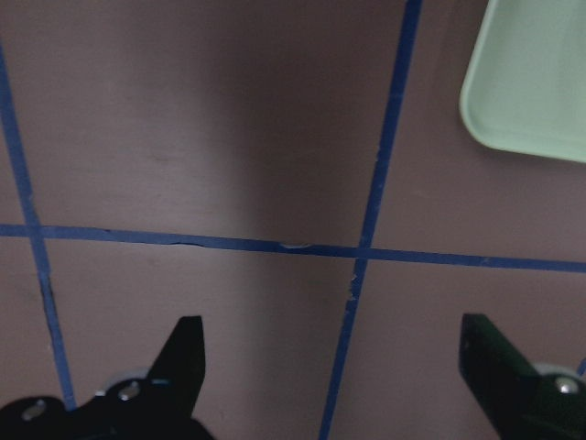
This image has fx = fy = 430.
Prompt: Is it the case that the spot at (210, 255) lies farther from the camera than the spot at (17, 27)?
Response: yep

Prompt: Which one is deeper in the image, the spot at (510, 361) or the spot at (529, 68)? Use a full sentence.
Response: Seen from the camera, of the spot at (529, 68) and the spot at (510, 361) the further one is the spot at (529, 68).

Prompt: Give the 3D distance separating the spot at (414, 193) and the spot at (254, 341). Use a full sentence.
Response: Going straight from the spot at (414, 193) to the spot at (254, 341) covers 0.182 m.

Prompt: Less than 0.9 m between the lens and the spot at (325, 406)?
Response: yep

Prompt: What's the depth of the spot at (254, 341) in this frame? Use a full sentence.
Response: From where the picture was taken, the spot at (254, 341) is about 0.366 m away.

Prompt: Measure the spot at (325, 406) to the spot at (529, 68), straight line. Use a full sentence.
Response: The 3D distance between the spot at (325, 406) and the spot at (529, 68) comes to 0.333 m.

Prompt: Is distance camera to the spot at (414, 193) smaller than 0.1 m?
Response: nope

